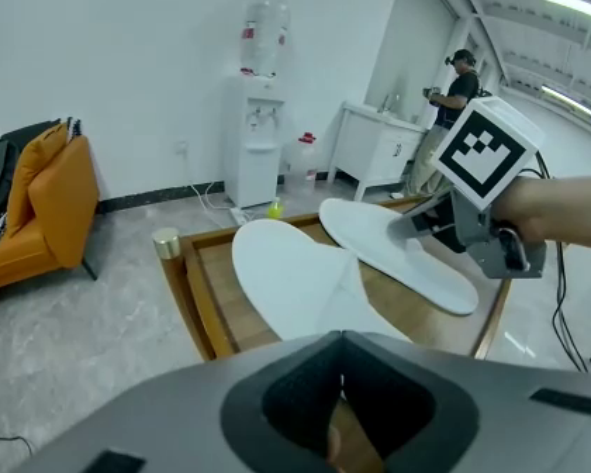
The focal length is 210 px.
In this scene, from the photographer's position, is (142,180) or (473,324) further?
(142,180)

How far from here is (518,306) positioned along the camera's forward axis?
1.123 meters

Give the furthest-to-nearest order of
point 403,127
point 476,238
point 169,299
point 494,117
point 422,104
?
point 422,104 → point 403,127 → point 169,299 → point 476,238 → point 494,117

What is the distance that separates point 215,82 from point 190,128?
0.332 m

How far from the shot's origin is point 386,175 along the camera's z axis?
187.1 centimetres

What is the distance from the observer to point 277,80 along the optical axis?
113.1 centimetres

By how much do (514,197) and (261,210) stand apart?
146.3cm

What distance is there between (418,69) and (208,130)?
2480 millimetres

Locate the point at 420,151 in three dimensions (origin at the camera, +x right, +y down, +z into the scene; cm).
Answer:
(127.9, -90.4, 188.2)

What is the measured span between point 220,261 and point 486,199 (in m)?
0.262

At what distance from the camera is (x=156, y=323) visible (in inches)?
31.69

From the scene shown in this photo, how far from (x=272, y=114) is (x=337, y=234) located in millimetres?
1189

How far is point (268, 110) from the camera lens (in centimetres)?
116.3

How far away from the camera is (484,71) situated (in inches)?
98.01

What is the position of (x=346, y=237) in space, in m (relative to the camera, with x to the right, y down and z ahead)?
(0.069, 0.001, 0.282)

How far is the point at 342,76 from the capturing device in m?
1.488

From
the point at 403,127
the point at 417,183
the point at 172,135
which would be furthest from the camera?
the point at 417,183

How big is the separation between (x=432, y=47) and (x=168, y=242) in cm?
332.5

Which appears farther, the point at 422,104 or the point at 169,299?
the point at 422,104

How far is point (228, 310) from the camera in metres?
0.191

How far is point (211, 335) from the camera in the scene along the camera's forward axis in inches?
6.22

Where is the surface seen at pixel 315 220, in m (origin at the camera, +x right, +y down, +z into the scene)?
(0.029, -0.024, 0.309)

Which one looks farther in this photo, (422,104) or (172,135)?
(422,104)
